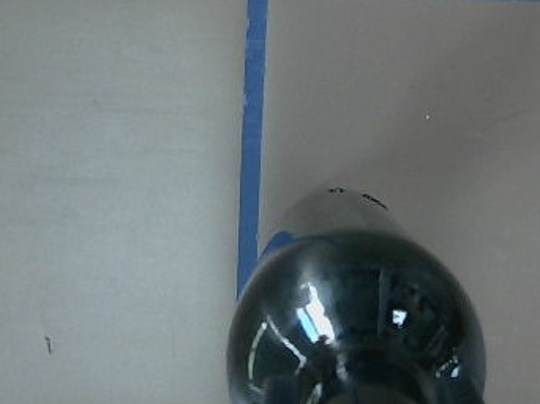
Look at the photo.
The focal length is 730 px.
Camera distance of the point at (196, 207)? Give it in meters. Maybe 0.380 meters.
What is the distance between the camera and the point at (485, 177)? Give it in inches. Around 14.5 inches.
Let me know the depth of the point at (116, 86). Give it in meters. That's 0.369 meters.
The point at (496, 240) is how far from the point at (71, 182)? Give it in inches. That's roughly 8.7 inches.
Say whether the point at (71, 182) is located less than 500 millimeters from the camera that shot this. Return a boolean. True
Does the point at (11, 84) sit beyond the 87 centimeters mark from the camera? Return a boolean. False
